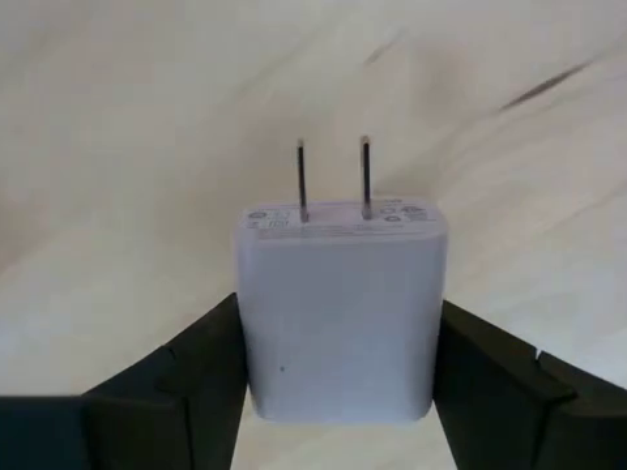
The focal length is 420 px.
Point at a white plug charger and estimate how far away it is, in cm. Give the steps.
Location: (338, 313)
Opposite edges: (237, 280), (444, 280)
Apparent size = 444 − 237 = 207 px
Actual size ≈ 3.9 cm
Depth = focal length × actual size / apparent size = 420 × 3.9 / 207 = 7.9 cm
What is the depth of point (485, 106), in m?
0.135
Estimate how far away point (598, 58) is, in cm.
13.4
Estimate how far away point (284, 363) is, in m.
0.083
